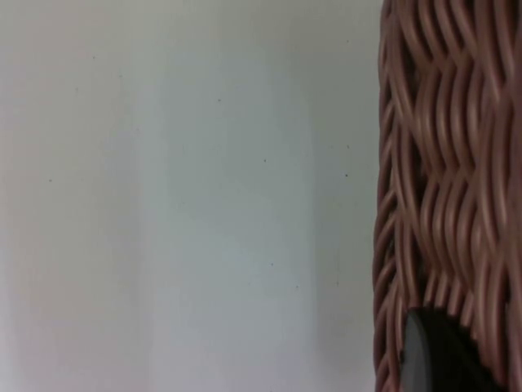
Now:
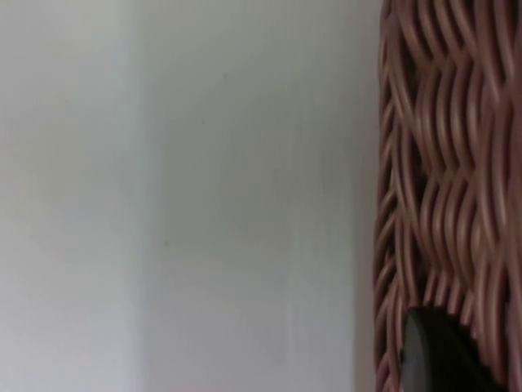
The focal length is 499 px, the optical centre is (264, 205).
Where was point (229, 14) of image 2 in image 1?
[93, 13]
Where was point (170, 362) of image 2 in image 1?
[57, 271]
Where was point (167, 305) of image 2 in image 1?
[52, 228]
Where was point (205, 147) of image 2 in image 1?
[78, 109]
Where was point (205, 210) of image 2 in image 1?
[81, 157]
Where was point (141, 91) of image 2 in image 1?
[26, 67]
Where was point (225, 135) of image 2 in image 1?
[94, 101]
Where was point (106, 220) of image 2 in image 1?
[0, 161]
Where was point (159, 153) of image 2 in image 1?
[41, 113]
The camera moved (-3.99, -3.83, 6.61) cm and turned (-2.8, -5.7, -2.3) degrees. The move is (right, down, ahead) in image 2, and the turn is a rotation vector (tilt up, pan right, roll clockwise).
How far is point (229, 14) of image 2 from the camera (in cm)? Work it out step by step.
In image 1: (93, 13)
Lens distortion: small
With the camera's turn undone = (93, 13) rotated by (2.8, 5.7, 2.3) degrees = (152, -15)
Disparity in x = 152 - 229 = -77 px
Pixels from centre = 152 - 264 = -112 px
Depth = (focal length * move right - pixels from centre * move ahead) / disparity = (499 * (-3.99) - (-112) * 6.61) / (-77) = (-1991.01 - (-740.32)) / (-77) = -1250.69 / (-77) = 16.2 cm
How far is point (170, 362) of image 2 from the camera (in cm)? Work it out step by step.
In image 1: (57, 271)
Lens distortion: small
With the camera's turn undone = (57, 271) rotated by (2.8, 5.7, 2.3) degrees = (112, 237)
Disparity in y = 237 - 362 = -125 px
Pixels from centre = 237 - 205 = 32 px
Depth = (focal length * move down - pixels from centre * move ahead) / disparity = (499 * (-3.83) - 32 * 6.61) / (-125) = (-1911.17 - 211.52) / (-125) = -2122.69 / (-125) = 17.0 cm
